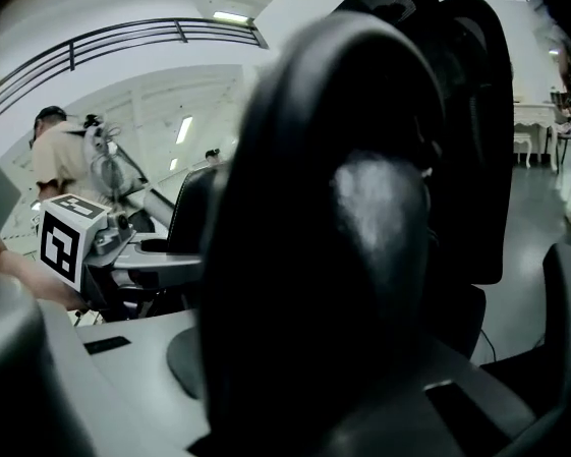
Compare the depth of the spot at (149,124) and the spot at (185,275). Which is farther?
the spot at (149,124)
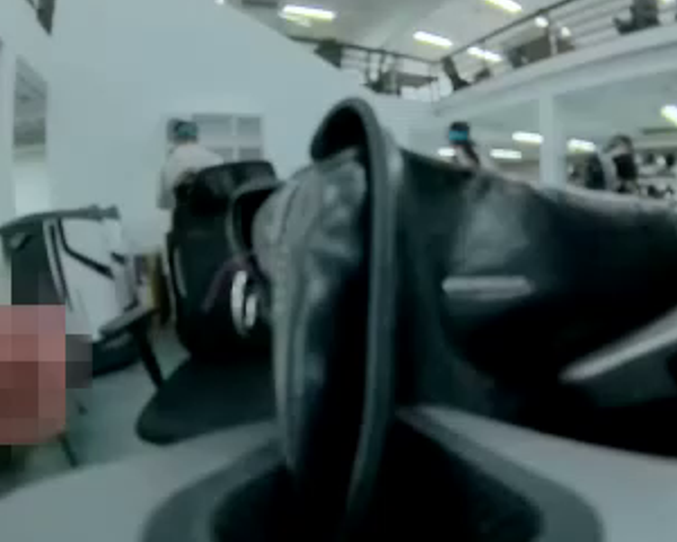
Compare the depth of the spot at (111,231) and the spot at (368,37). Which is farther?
the spot at (368,37)
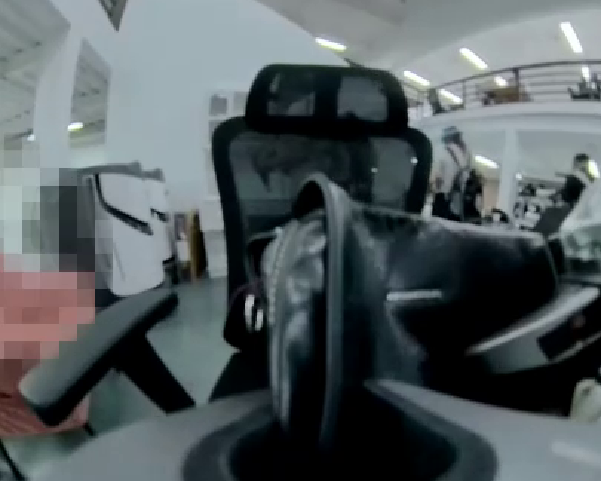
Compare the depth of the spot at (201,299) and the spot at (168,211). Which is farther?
the spot at (168,211)
